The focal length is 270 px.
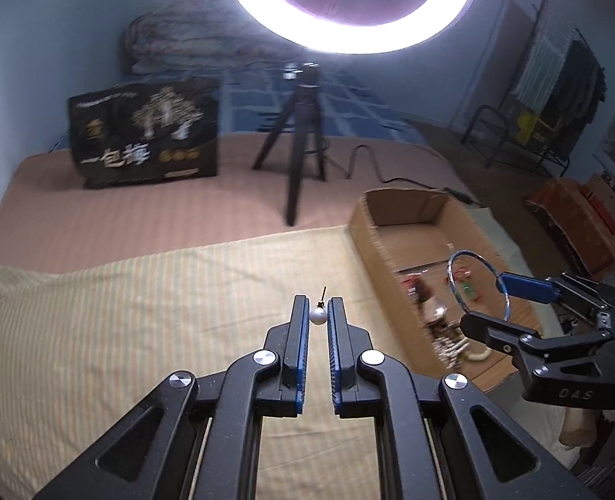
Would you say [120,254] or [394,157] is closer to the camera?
[120,254]

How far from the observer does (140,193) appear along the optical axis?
331 millimetres

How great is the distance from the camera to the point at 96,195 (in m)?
0.308

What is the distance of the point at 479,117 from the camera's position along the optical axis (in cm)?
147.3

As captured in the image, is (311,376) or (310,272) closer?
(311,376)

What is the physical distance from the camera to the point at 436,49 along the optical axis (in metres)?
1.278

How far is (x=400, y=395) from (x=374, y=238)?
216 mm

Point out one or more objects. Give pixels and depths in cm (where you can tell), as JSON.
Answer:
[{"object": "black printed bag", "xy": [143, 147], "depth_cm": 30.6}, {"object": "ring light", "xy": [350, 6]}, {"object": "black tripod", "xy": [301, 143], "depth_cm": 30.8}, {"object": "striped cloth", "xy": [139, 331], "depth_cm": 21.6}, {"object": "box", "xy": [403, 204], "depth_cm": 35.1}, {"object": "small pearl earring", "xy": [318, 314], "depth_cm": 12.0}]

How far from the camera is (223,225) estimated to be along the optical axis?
1.068 feet

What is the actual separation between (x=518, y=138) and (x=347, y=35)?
210.1 cm

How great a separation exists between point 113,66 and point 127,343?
993 mm

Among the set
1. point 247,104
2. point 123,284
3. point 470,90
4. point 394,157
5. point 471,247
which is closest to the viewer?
point 123,284

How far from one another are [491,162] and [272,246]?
1813 millimetres

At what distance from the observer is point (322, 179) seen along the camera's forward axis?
1.399 feet

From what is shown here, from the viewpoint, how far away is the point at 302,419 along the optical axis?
0.201 metres

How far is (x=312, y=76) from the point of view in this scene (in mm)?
264

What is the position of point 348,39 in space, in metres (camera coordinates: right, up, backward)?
(0.041, 0.218, -0.218)

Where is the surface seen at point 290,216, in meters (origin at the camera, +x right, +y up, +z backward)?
(-0.022, 0.044, -0.353)
